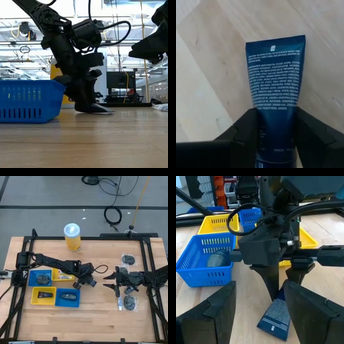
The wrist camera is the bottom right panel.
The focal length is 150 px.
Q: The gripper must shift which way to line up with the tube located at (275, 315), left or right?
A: right
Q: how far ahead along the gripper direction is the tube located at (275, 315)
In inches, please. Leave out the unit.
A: 3.6
